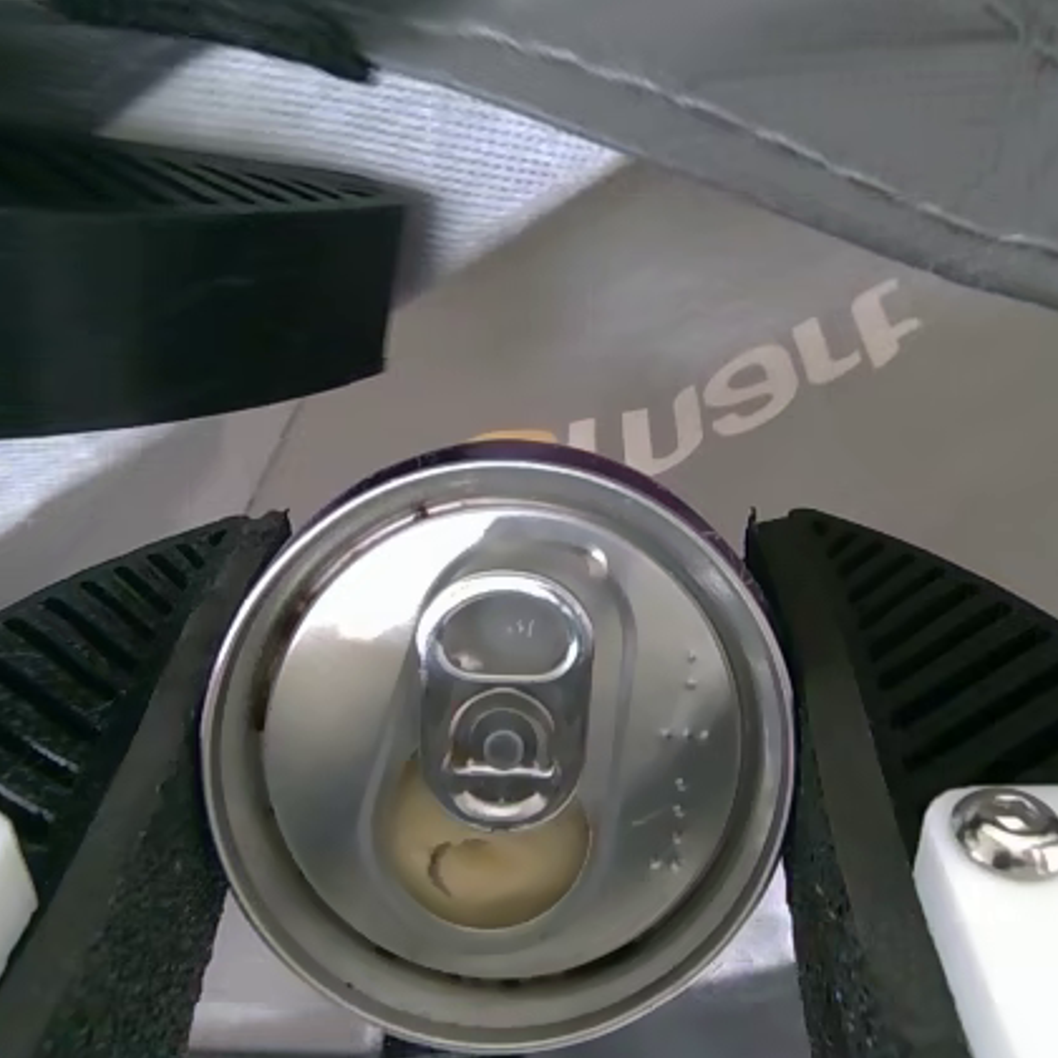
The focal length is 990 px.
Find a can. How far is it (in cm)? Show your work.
Pixel: (500, 719)
Opposite edges: (336, 999), (671, 496)
Size in the image = √((671 - 336)² + (999 - 496)²) = 604 px
Real size ≈ 5.6 cm
Depth = focal length · real size / size in the image = 990 · 5.6 / 604 = 9.2 cm
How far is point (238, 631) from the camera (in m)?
0.090
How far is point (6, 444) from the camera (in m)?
0.136
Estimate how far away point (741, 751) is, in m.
0.093
